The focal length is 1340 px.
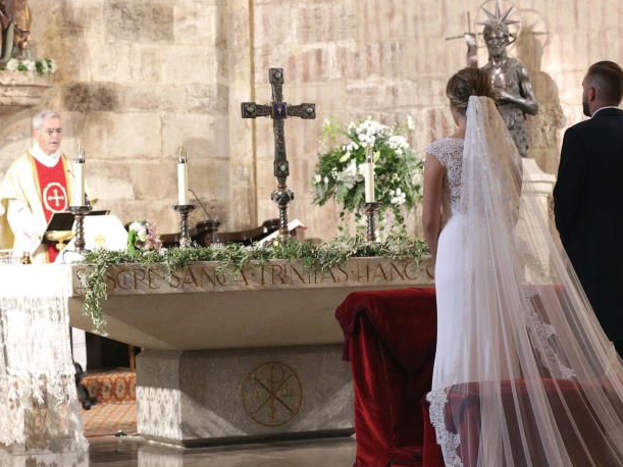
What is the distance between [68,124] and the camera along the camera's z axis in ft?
38.9

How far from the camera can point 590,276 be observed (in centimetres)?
524

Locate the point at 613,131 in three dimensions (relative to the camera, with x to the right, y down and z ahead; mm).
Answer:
(1186, -403, 5233)

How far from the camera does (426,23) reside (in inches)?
464

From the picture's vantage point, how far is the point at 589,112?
5404 millimetres

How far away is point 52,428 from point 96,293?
102cm

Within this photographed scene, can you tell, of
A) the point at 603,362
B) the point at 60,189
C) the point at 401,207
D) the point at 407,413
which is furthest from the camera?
the point at 401,207

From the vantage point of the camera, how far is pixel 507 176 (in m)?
4.88

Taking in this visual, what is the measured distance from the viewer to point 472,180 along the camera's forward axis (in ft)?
16.0

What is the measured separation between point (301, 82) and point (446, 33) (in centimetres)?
136

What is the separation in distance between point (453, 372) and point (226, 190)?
759 cm

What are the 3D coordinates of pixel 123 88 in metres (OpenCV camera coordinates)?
(-1.69, -1.31, 12.05)

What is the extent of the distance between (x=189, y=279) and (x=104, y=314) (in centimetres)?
45

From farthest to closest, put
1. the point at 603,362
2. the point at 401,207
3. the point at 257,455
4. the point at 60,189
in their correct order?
the point at 401,207
the point at 60,189
the point at 257,455
the point at 603,362

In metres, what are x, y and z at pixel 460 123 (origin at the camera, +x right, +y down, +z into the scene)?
(0.56, -0.41, 5.01)

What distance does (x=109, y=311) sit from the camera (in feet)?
21.1

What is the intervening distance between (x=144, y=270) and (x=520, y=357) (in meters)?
2.27

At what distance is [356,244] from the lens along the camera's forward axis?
6.79 meters

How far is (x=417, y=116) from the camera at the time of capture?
1182 centimetres

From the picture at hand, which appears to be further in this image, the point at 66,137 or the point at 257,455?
the point at 66,137

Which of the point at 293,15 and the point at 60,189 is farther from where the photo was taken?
the point at 293,15

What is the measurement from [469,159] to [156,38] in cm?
771

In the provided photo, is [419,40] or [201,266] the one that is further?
[419,40]
